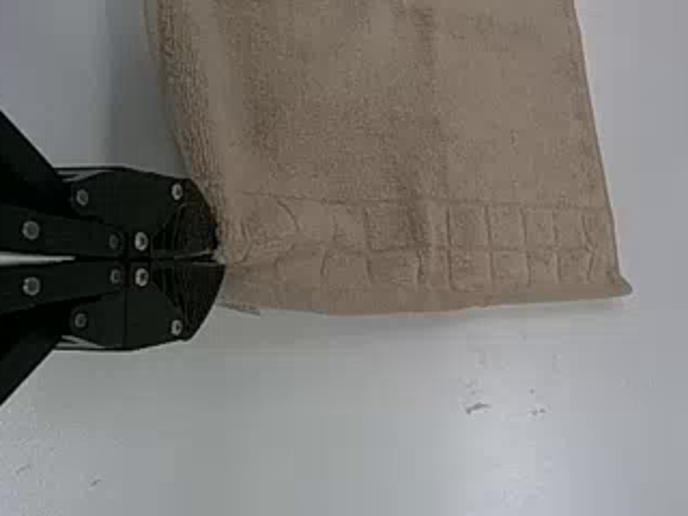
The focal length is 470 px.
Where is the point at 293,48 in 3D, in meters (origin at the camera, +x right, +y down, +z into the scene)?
(-0.028, -0.120, 0.268)

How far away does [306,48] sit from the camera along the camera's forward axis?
271mm

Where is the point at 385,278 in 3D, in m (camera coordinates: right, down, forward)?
(0.024, 0.012, 0.265)

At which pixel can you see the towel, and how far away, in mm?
[454, 130], 301 mm

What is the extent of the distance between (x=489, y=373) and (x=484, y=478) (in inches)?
2.38

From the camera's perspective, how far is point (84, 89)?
233mm

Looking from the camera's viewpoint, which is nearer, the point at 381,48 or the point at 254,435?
the point at 254,435

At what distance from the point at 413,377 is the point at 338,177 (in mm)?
122

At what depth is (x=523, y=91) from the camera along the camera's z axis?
13.10 inches

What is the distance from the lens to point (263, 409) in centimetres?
23.3

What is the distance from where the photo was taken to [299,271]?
0.813ft

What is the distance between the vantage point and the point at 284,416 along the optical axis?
0.774ft

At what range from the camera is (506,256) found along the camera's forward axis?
11.72 inches

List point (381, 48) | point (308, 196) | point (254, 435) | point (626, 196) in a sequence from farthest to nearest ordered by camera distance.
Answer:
point (626, 196) > point (381, 48) > point (308, 196) > point (254, 435)

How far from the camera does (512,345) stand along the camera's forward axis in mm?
292

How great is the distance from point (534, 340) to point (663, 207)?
186 mm

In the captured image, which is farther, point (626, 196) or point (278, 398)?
point (626, 196)

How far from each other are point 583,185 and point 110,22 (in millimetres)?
318
